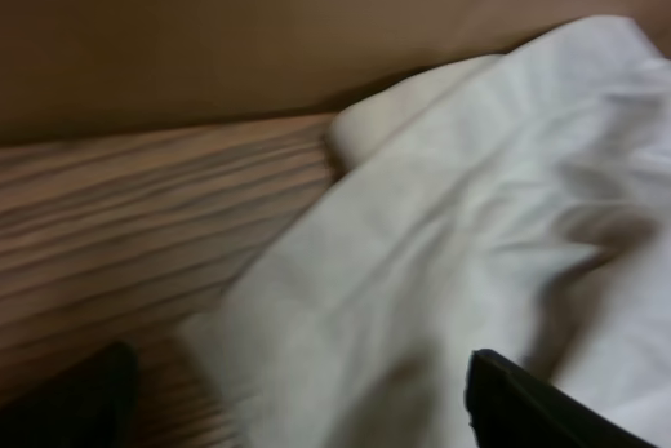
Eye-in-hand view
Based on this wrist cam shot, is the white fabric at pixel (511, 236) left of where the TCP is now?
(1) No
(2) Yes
1
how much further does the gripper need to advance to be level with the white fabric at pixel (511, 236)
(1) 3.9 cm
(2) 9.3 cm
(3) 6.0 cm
3
